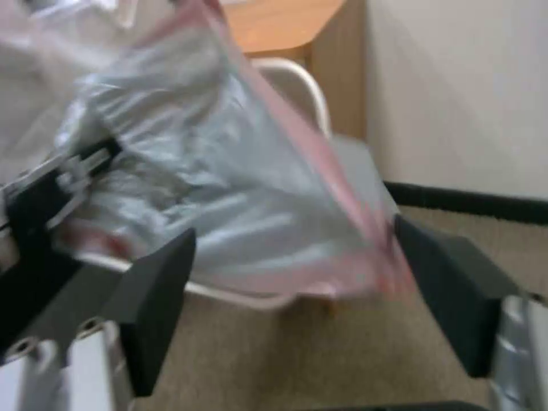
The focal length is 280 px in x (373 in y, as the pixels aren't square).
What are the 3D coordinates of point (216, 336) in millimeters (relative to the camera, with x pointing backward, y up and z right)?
(-641, -227, -136)

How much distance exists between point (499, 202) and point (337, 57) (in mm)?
504

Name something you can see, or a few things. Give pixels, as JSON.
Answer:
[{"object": "bag", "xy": [229, 188]}]

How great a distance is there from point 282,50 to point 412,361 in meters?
0.48

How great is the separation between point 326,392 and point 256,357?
156 millimetres

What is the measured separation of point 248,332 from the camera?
0.63 m

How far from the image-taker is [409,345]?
54.1cm

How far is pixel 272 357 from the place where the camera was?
578mm

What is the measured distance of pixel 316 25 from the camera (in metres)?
0.38

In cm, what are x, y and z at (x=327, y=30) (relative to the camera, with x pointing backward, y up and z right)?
(-39.0, 18.4, 7.3)

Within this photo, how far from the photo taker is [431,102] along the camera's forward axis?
61.5 cm

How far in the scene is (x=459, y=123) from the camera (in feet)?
2.00

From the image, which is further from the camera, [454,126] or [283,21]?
[454,126]

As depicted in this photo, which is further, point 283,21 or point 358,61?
point 358,61

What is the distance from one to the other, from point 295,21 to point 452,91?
1.250 feet

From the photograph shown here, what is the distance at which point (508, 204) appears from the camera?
645 mm

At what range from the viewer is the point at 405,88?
624 mm

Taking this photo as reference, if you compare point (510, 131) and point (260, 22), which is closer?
point (260, 22)
